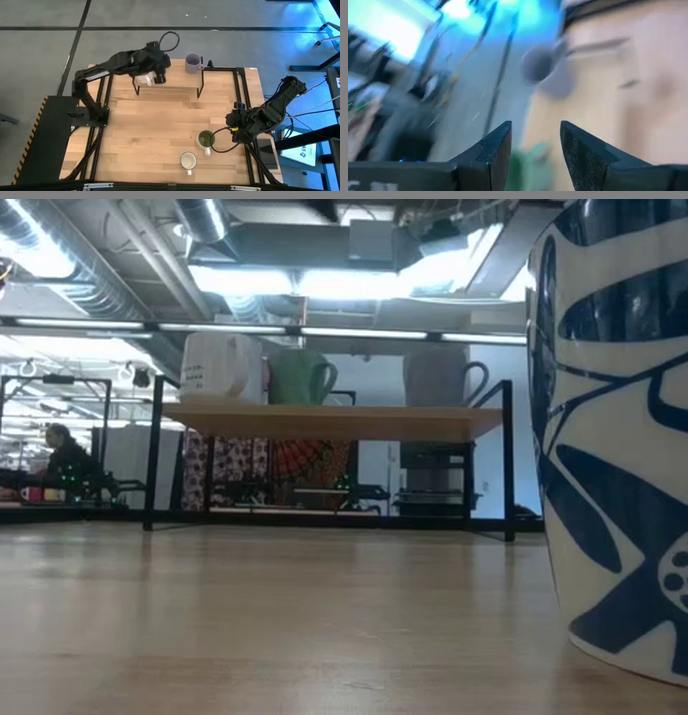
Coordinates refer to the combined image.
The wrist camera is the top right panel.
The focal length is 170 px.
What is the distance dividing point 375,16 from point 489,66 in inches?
125.70

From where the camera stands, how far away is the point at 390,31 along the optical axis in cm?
383.1

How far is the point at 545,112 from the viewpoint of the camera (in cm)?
38.3

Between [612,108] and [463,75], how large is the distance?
2773 mm

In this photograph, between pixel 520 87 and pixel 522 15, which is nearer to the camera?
pixel 520 87

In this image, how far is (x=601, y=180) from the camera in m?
0.062

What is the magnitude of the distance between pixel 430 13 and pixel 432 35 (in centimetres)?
58.2

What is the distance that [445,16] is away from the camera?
4.071 metres

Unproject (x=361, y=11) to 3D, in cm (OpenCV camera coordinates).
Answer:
(-322.7, -175.0, 348.3)

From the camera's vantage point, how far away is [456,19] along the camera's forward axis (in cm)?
378.6

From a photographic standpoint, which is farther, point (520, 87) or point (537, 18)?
point (537, 18)

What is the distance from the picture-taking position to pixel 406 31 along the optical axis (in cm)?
406.3

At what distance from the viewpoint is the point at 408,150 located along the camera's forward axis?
2.466m

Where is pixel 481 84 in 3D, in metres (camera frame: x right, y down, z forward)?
(-0.543, -0.182, 2.429)

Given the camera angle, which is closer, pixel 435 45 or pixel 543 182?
pixel 543 182

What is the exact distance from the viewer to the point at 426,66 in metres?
3.844

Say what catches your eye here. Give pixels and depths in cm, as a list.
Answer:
- green mug [526, 158]: 37.0 cm
- lavender mug [542, 66]: 41.9 cm
